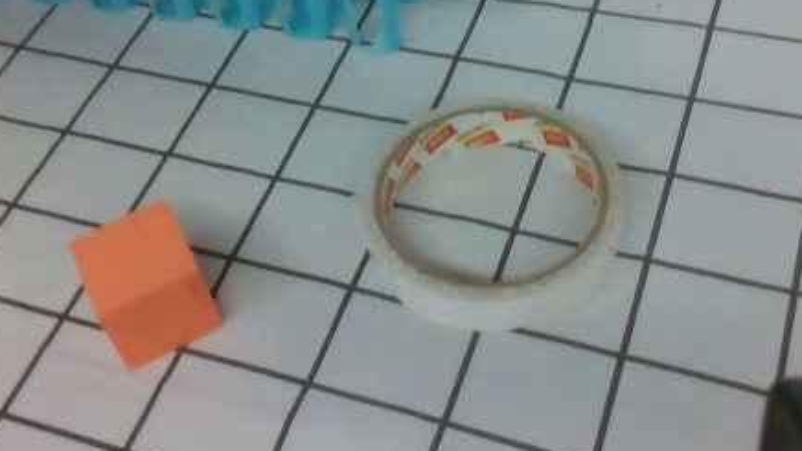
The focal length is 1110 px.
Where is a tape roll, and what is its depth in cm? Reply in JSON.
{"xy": [455, 300], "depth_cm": 37.1}
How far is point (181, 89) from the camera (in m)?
0.473
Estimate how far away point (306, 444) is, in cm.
36.1
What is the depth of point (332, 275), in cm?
40.3
